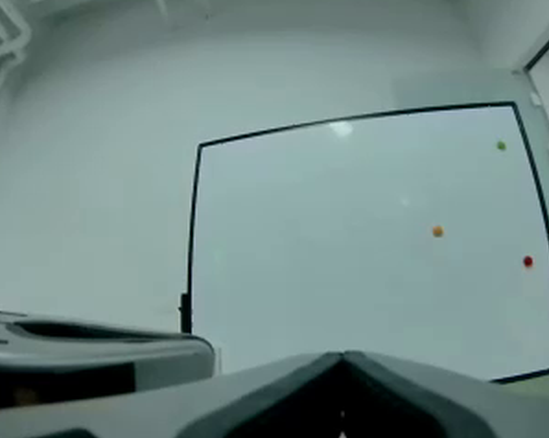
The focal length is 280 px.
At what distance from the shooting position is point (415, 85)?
4.874 ft

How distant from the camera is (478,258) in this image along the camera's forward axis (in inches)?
25.47

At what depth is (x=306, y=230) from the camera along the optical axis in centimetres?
86.4

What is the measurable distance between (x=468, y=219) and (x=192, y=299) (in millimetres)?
934

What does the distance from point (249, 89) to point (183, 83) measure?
0.458 meters

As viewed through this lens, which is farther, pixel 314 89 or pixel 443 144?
pixel 314 89

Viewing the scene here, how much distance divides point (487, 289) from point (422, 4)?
2.376 metres

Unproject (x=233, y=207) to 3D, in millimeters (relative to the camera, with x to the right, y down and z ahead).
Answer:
(-145, -41, 986)

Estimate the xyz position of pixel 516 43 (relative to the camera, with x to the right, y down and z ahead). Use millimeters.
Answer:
(1491, -1165, 1153)

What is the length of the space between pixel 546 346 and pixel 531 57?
169.6 cm

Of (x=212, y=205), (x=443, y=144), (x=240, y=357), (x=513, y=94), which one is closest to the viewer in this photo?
(x=443, y=144)

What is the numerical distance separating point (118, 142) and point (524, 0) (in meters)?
2.741

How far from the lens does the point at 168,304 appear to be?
1.431m

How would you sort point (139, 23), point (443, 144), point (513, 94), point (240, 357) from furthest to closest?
point (139, 23) > point (513, 94) > point (240, 357) > point (443, 144)

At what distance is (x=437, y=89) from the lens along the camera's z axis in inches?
56.56

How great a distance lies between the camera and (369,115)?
87.8 cm

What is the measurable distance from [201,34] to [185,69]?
33.6 cm

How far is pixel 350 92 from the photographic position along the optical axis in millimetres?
1584

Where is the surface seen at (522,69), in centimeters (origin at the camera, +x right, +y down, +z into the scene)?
(154.6, -99.7, 119.1)

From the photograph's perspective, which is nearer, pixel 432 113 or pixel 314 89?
pixel 432 113

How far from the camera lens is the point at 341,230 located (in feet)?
2.696

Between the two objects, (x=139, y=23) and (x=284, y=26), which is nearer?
(x=284, y=26)

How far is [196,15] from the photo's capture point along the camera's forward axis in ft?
6.204
